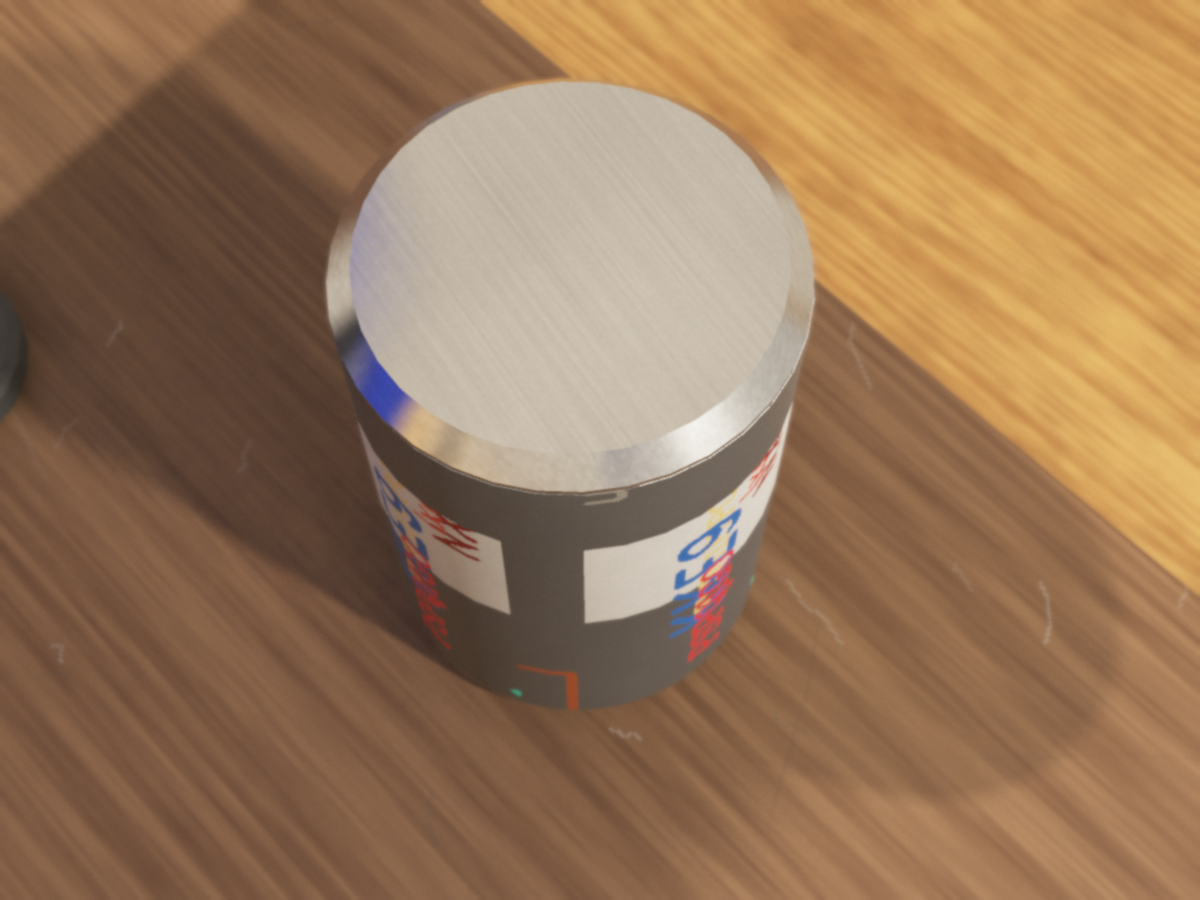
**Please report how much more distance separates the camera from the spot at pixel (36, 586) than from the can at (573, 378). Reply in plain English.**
Around 0.104 m deeper.

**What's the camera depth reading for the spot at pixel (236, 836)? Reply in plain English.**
Approximately 0.316 m.

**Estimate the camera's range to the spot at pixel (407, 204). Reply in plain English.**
Approximately 0.249 m.

